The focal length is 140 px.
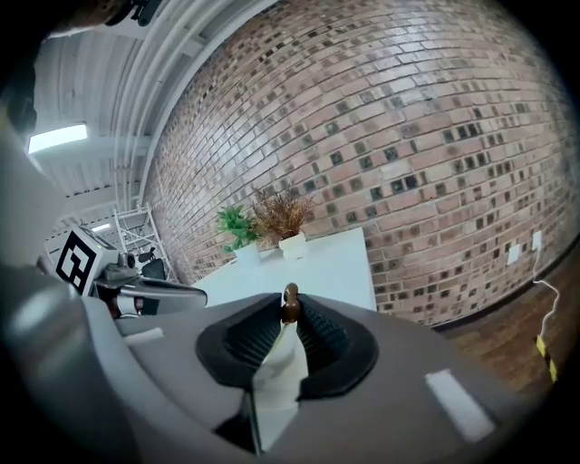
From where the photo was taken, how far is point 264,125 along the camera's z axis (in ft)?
1.832

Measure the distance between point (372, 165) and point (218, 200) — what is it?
86.9cm

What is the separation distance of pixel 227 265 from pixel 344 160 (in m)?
0.833

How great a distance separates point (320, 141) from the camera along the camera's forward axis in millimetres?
486

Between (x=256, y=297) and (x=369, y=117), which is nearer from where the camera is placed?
(x=256, y=297)

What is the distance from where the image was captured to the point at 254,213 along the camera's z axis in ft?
2.392

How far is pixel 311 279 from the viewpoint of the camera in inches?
12.16

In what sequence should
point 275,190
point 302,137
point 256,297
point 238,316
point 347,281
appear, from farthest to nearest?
point 275,190 → point 302,137 → point 347,281 → point 256,297 → point 238,316

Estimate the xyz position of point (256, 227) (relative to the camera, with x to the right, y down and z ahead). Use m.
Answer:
(-0.145, -0.004, 0.567)

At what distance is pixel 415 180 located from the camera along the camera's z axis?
377mm

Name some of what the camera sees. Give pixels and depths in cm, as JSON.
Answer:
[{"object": "spoon", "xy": [290, 305], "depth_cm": 9.6}]

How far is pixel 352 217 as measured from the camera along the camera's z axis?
1.700 ft

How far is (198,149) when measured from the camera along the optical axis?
2.604 ft

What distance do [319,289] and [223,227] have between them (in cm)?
46.8

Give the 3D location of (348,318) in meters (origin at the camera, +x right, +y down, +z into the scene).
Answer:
(0.029, 0.046, 0.060)

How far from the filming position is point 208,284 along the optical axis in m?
0.540

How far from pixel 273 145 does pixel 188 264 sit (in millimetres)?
1634

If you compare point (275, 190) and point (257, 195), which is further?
point (257, 195)
